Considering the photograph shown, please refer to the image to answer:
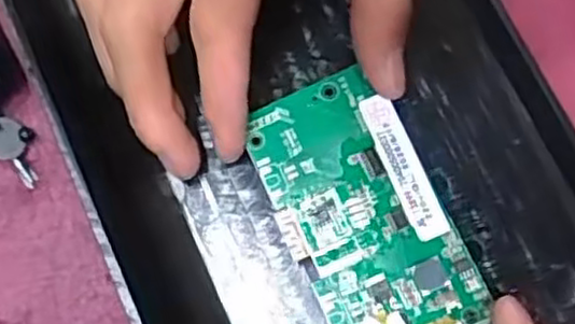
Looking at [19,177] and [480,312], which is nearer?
[480,312]

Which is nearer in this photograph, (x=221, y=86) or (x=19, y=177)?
(x=221, y=86)

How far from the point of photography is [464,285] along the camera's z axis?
0.227m

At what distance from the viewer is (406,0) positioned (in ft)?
0.772

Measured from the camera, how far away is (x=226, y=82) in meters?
0.228

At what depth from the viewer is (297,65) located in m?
0.259

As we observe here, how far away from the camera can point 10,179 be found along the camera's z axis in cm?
26.3

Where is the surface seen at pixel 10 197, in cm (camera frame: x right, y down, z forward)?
(-9.3, 1.2, 26.1)

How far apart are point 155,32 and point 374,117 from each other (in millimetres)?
72

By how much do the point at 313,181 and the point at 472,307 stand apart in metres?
0.062

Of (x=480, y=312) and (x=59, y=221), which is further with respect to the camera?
(x=59, y=221)

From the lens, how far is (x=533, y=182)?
0.241 m

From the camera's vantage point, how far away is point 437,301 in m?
0.226

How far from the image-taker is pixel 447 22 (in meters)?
0.251

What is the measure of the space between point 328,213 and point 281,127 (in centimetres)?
3.2

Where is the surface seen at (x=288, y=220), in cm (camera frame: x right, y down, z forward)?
(0.0, 1.8, 23.8)

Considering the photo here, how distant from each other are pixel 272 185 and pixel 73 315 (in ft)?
0.255

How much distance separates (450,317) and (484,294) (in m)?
0.012

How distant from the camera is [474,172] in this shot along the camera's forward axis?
0.244 metres

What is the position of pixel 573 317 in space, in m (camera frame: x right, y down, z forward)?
(0.088, 0.048, 0.229)

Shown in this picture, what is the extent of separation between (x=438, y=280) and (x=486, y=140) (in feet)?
0.165
